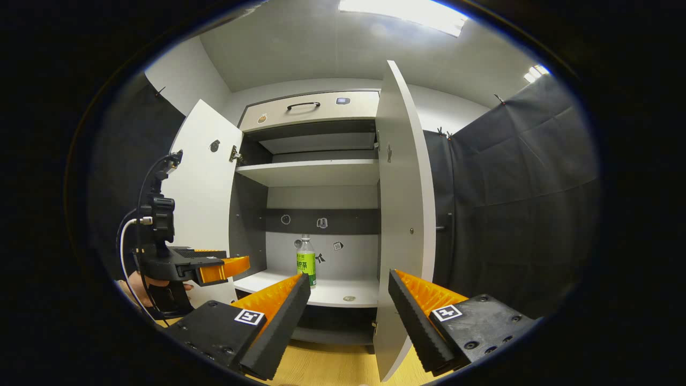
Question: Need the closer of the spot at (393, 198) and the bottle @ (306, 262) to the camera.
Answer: the spot at (393, 198)

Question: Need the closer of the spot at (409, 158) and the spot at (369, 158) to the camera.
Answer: the spot at (409, 158)

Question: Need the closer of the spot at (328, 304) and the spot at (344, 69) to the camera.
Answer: the spot at (328, 304)

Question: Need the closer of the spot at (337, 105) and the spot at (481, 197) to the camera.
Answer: the spot at (337, 105)

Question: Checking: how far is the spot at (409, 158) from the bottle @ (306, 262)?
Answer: around 49.1 centimetres

